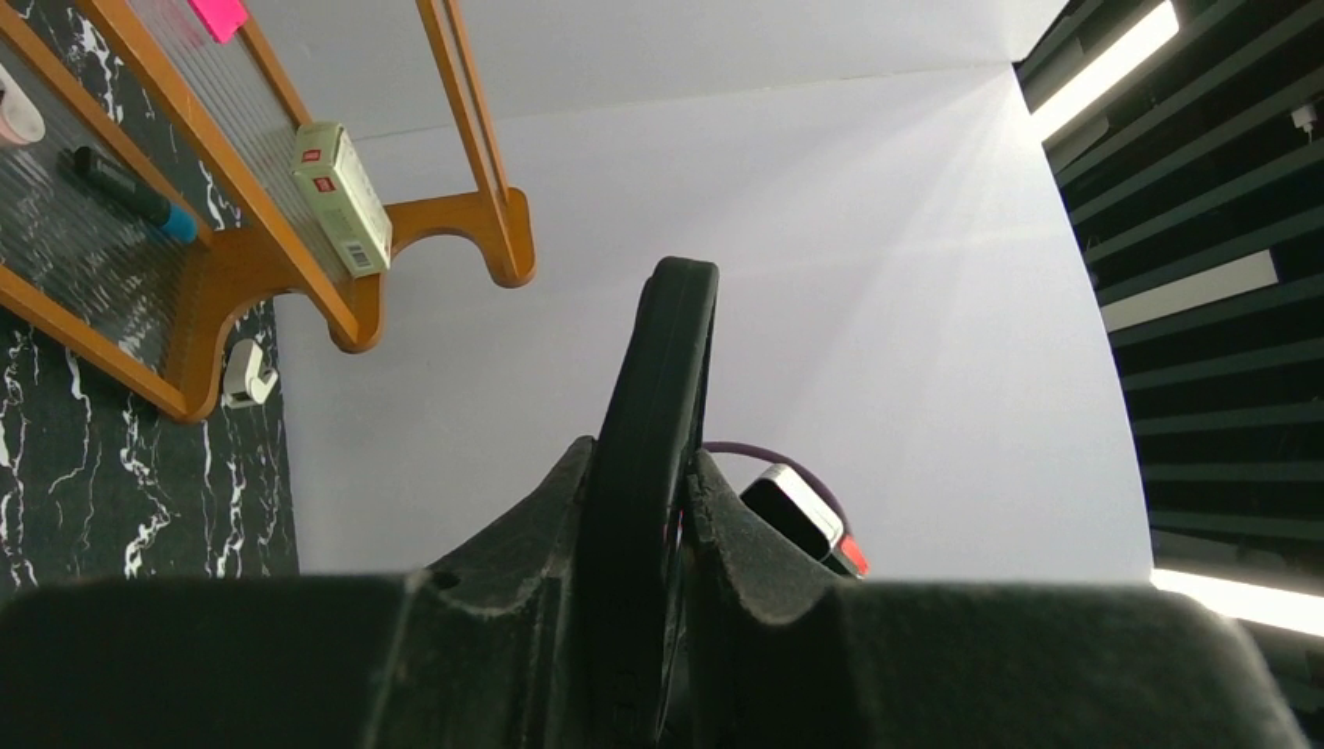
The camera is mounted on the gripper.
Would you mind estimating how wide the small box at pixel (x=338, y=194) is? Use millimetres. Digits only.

49

